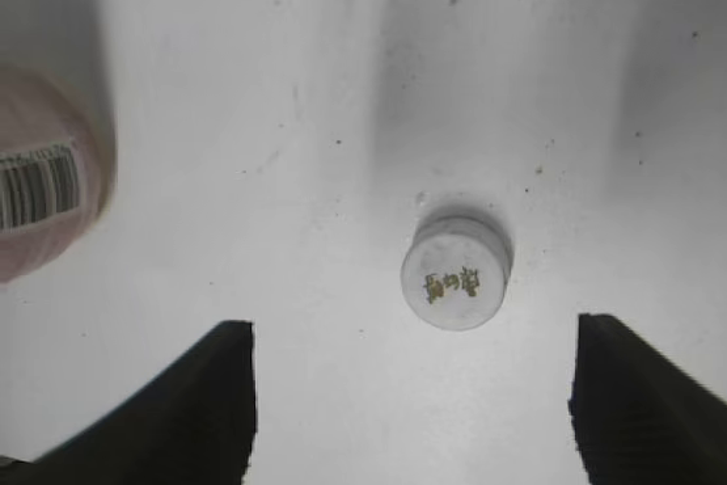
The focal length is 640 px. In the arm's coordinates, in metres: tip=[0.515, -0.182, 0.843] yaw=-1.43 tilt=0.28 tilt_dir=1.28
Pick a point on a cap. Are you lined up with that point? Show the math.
Cap: at (455, 278)
Going straight down, the gripper lands at: (464, 266)
Error right in the image ≈ -0.003 m
Error up in the image ≈ -0.004 m
Image right, in the arm's axes = (cos(yaw), sin(yaw)) = (cos(-1.43), sin(-1.43)) = (0.140, -0.990)
Image up, in the arm's axes = (-sin(yaw), cos(yaw)) = (0.990, 0.140)
Move = error right · image right + error up · image up = -0.003 · (0.140, -0.990) + (-0.004) · (0.990, 0.140) = (-0.004, 0.002) m
Target = tip + move = (0.515, -0.182) + (-0.004, 0.002) = (0.511, -0.180) m
Length of the move = √((-0.004)² + 0.002²) = 0.004 m
Lined up (within 0.02 m)? 0.004 < 0.02, so yes
